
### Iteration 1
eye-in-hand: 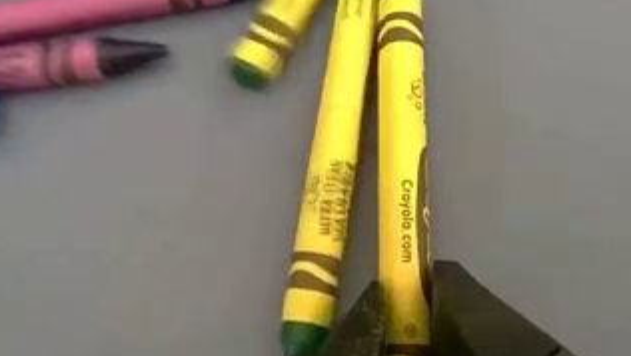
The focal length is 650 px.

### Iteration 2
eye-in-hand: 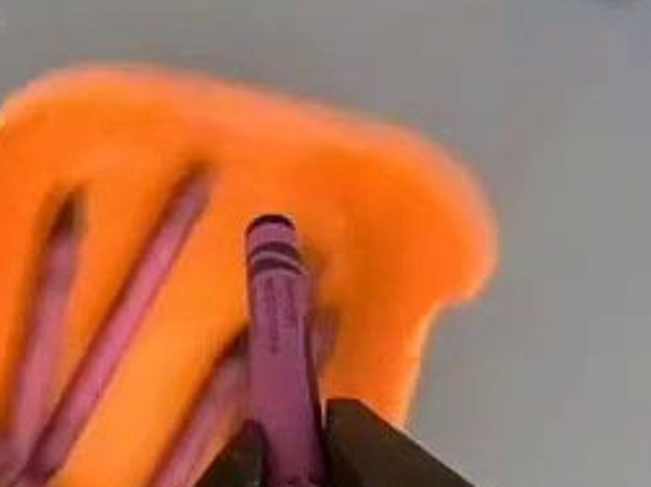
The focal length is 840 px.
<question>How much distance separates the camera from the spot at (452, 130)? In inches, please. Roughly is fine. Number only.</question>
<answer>9</answer>
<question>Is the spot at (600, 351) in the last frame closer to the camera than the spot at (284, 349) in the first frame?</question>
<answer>nope</answer>
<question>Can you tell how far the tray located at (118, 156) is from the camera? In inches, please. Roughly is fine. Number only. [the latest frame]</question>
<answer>8</answer>
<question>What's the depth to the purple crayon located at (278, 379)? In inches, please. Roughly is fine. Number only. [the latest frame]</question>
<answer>4</answer>
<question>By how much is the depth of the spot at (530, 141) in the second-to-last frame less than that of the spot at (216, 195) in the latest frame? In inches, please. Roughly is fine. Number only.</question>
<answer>3</answer>
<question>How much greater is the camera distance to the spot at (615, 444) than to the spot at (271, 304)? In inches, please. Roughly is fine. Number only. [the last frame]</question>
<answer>6</answer>
